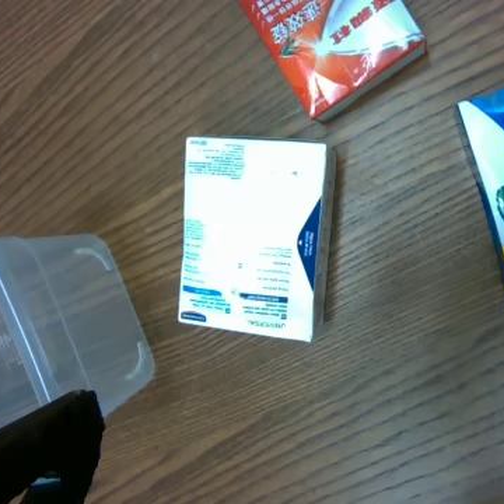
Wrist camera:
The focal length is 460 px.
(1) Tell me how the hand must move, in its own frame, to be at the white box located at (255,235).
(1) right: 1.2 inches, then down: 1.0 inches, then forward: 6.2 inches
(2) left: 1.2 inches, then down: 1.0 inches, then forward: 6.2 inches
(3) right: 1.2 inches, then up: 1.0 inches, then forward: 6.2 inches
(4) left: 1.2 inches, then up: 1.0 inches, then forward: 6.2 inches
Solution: 2
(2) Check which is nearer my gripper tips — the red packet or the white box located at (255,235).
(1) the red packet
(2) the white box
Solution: 2
